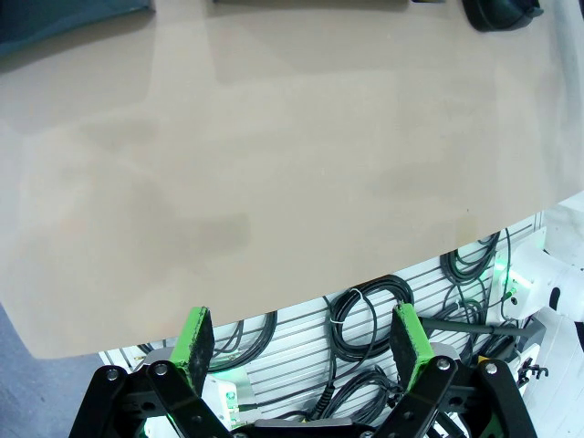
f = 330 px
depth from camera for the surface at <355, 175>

0.344 meters

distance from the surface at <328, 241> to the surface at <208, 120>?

0.177 meters

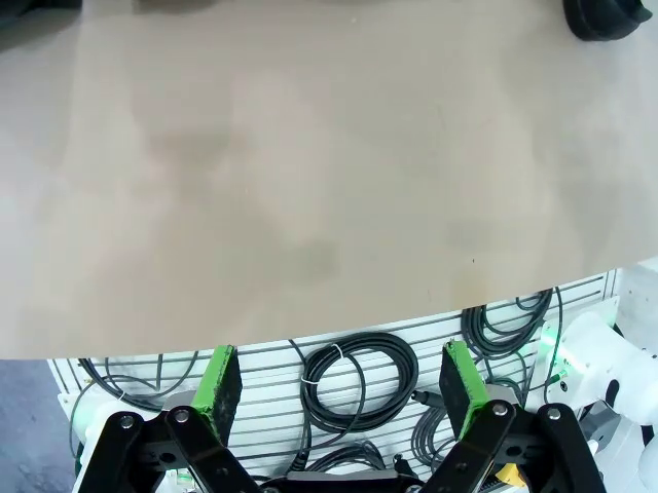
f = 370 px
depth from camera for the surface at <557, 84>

0.316 meters

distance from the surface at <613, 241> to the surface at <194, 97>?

0.510 meters

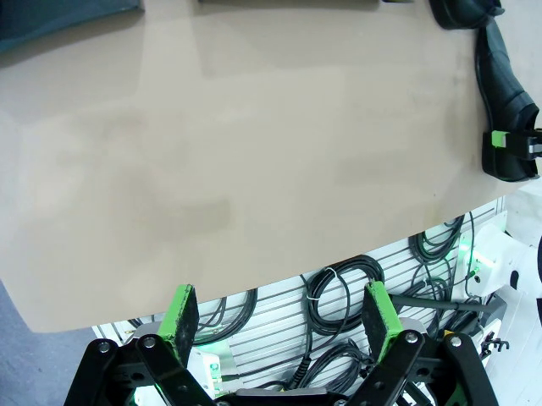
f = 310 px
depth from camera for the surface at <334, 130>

0.335 meters

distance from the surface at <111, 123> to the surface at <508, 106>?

0.523 meters

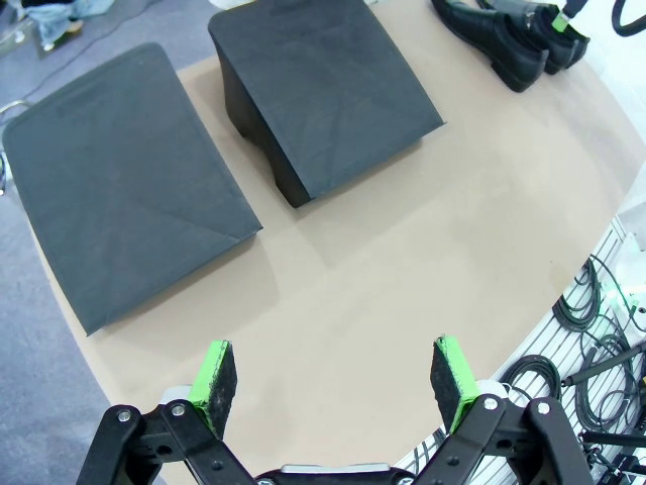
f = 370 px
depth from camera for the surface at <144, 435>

0.085 meters

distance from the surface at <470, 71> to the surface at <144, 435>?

0.683 meters

